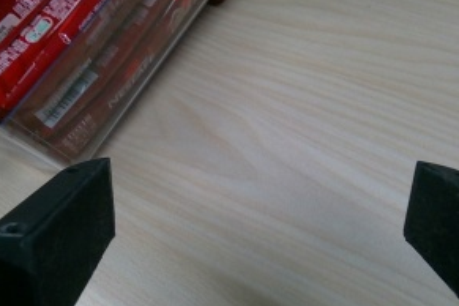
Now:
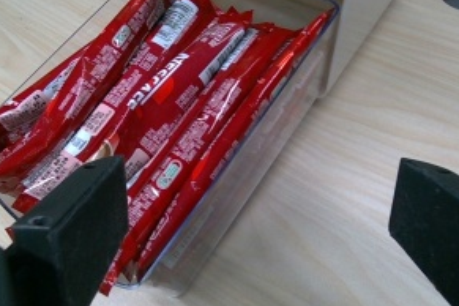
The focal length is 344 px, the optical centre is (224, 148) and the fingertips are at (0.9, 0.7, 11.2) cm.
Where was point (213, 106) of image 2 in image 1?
out of view
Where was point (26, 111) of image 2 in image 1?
out of view
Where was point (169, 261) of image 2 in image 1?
[47, 119]
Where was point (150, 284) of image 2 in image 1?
[29, 142]
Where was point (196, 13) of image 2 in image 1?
out of view
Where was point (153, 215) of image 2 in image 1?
[22, 65]
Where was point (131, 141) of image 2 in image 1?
[2, 6]
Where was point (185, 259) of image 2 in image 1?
[72, 128]
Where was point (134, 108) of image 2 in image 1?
out of view
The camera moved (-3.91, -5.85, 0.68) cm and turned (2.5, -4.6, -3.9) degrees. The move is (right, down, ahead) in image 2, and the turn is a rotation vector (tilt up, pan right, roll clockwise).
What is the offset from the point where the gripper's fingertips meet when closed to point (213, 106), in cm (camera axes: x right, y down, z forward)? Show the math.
Same point in image 1: out of view, so can't triangulate
Depth ≈ 15.5 cm
Right of the camera = (x - centre x) · depth / focal length = (213 - 224) · 15.5 / 344 = -0.5 cm
Down from the camera = (y - centre y) · depth / focal length = (106 - 148) · 15.5 / 344 = -1.9 cm
From the fingertips = (right, down, depth) - fingertips = (-0.5, -1.9, 15.5) - (0.9, 0.7, 11.2) = (-1.4, -2.6, 4.3) cm
Would the fingertips close on that exact spot? no
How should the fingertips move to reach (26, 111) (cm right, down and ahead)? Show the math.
Same point in image 1: out of view, so can't triangulate
Depth ≈ 17.2 cm
Right of the camera = (x - centre x) · depth / focal length = (26 - 224) · 17.2 / 344 = -9.9 cm
Down from the camera = (y - centre y) · depth / focal length = (111 - 148) · 17.2 / 344 = -1.8 cm
From the fingertips = (right, down, depth) - fingertips = (-9.9, -1.8, 17.2) - (0.9, 0.7, 11.2) = (-10.8, -2.5, 6.0) cm
Would the fingertips close on that exact spot? no
